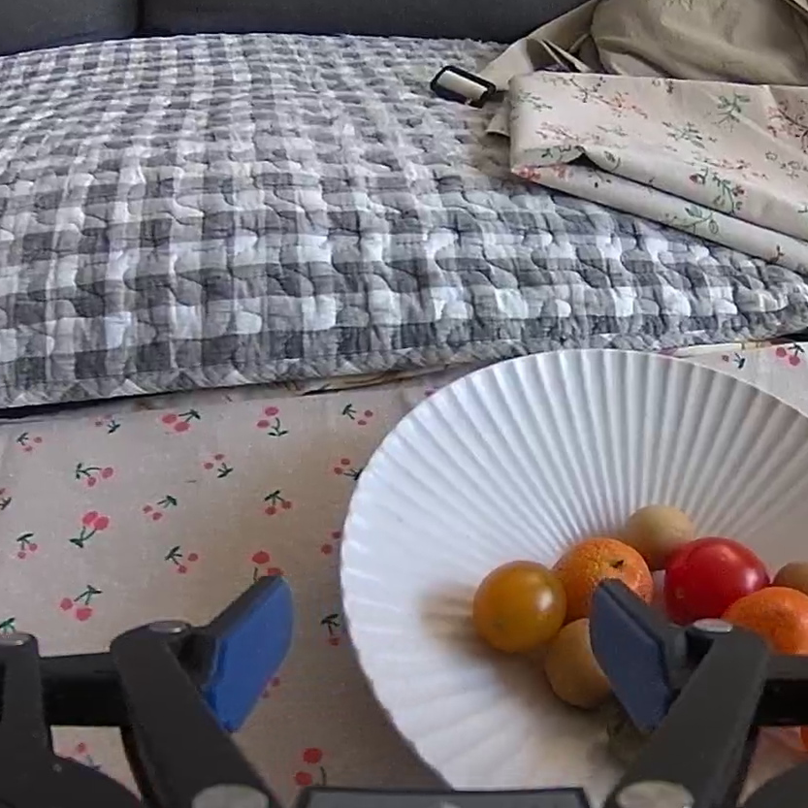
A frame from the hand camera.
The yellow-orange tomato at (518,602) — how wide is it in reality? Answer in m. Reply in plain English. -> roughly 0.028 m
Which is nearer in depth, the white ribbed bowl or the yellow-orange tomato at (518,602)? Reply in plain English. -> The nearer one is the yellow-orange tomato.
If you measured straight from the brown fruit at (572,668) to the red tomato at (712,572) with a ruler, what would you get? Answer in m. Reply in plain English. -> That's roughly 0.063 m.
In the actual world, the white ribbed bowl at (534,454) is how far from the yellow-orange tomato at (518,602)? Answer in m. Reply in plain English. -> approx 0.077 m
